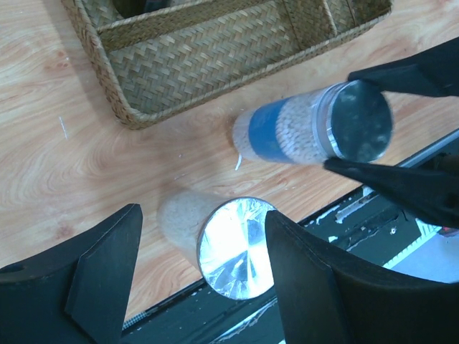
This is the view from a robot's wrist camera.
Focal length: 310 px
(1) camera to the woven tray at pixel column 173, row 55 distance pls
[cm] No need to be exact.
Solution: 34 centimetres.
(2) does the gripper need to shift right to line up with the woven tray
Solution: No.
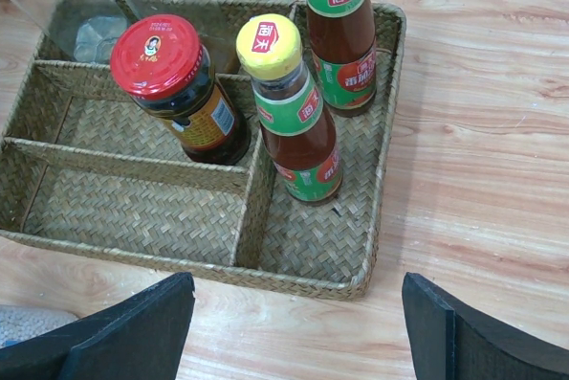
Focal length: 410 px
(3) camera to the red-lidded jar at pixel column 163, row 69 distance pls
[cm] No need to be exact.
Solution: 27 centimetres.
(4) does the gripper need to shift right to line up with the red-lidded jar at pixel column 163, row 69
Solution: No.
